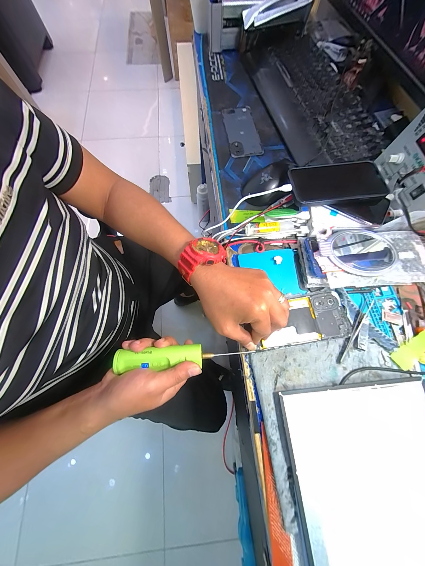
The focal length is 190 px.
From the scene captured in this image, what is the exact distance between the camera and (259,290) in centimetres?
23.3

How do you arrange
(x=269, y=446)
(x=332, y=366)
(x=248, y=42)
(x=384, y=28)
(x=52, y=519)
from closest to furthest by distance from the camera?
1. (x=269, y=446)
2. (x=332, y=366)
3. (x=384, y=28)
4. (x=248, y=42)
5. (x=52, y=519)

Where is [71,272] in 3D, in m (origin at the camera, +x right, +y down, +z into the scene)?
(-0.210, -0.016, 0.283)

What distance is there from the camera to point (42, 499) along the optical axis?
1.018 metres

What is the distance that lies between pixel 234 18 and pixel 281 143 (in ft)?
1.247

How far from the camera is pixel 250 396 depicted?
0.919ft

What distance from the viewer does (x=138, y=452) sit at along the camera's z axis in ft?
3.984

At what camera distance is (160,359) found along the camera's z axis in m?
0.261

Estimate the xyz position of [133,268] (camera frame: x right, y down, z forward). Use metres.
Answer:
(-0.227, -0.041, 0.545)

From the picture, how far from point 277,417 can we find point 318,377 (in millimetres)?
82

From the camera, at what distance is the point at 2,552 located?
83.5cm

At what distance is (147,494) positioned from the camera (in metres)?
1.007

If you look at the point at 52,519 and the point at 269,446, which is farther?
the point at 52,519

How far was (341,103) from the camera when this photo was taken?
0.420 m

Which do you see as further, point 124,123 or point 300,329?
point 124,123

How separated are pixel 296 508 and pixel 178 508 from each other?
44.46 inches

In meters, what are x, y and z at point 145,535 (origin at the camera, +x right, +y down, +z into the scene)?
(-0.300, 1.127, 0.849)

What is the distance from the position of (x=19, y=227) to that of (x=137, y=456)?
1.528 metres

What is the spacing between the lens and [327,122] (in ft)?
1.339

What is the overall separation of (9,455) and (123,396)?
149mm

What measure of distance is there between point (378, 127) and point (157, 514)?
5.439 ft

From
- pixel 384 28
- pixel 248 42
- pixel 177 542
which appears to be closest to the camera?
pixel 384 28

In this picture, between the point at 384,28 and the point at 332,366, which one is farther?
the point at 384,28
